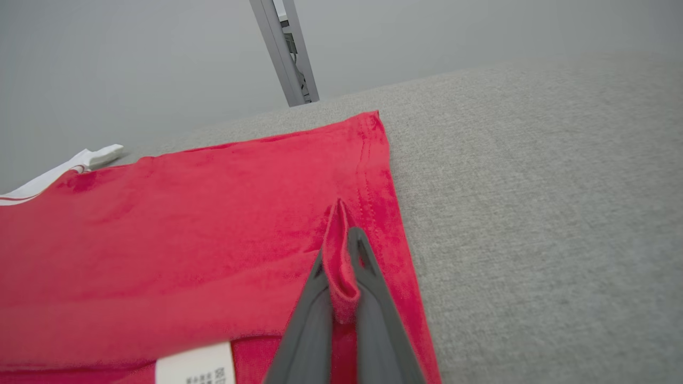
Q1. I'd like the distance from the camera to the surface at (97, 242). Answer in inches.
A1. 6.0 in.

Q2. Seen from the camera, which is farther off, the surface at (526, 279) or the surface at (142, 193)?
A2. The surface at (142, 193).

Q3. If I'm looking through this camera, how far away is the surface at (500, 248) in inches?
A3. 4.3 in.

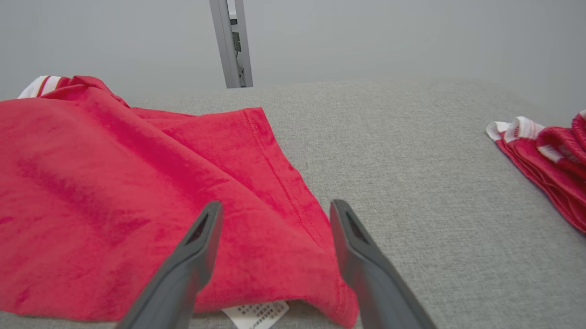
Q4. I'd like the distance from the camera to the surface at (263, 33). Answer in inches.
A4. 23.8 in.

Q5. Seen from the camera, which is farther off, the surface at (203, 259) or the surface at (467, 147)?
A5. The surface at (467, 147).

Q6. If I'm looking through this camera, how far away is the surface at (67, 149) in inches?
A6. 7.8 in.

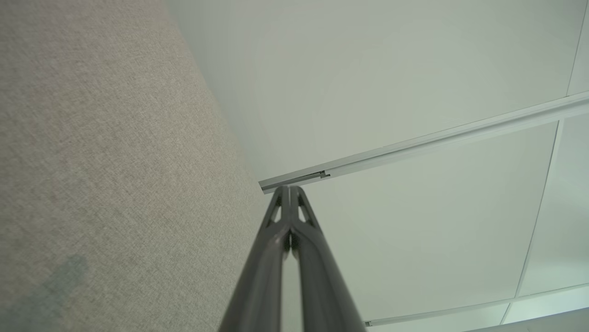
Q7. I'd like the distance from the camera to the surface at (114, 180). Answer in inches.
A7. 6.4 in.

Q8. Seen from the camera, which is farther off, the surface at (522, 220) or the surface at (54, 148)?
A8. The surface at (522, 220).

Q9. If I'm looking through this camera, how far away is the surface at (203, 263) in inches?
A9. 9.0 in.

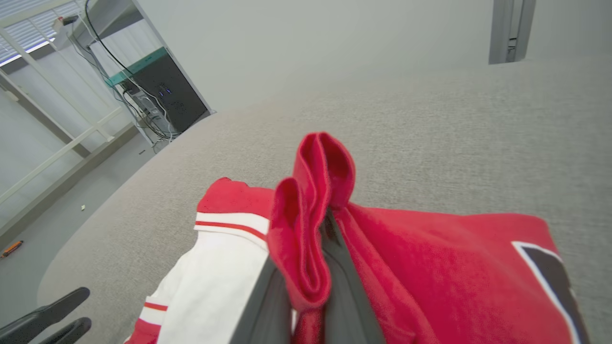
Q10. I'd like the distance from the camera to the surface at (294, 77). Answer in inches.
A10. 27.7 in.

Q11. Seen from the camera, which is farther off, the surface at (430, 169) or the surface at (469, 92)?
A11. The surface at (469, 92).

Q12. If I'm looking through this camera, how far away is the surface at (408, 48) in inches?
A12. 20.9 in.

